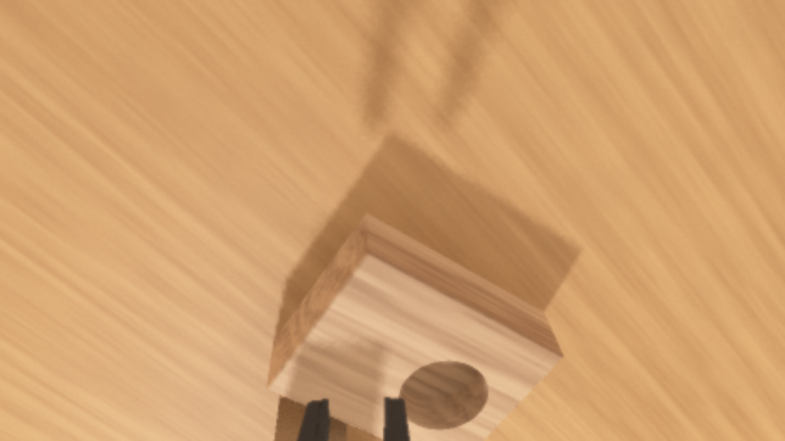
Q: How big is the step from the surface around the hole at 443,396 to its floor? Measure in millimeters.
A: about 13 mm
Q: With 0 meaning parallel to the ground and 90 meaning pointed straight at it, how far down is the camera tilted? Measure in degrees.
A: about 61 degrees
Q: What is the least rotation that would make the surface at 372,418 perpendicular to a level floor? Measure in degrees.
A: about 90 degrees
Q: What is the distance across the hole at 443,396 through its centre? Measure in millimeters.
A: about 25 mm
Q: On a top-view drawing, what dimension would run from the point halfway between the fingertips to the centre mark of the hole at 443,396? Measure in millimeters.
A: about 32 mm
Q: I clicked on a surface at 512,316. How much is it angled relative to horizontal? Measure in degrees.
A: about 90 degrees
